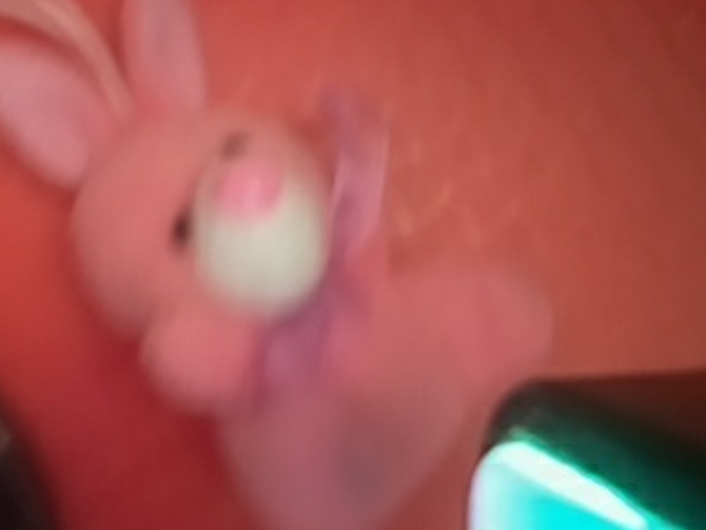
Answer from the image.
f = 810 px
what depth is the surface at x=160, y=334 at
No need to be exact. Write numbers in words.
ten centimetres
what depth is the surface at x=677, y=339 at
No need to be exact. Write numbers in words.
fifteen centimetres
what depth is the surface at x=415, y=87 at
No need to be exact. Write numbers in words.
fourteen centimetres
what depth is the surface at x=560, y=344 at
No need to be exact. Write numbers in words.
fifteen centimetres
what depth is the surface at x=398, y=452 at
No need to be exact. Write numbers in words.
eleven centimetres
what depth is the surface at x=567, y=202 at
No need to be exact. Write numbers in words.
fifteen centimetres
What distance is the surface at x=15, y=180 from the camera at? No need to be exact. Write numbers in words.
twelve centimetres
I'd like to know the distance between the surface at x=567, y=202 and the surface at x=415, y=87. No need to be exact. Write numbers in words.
three centimetres
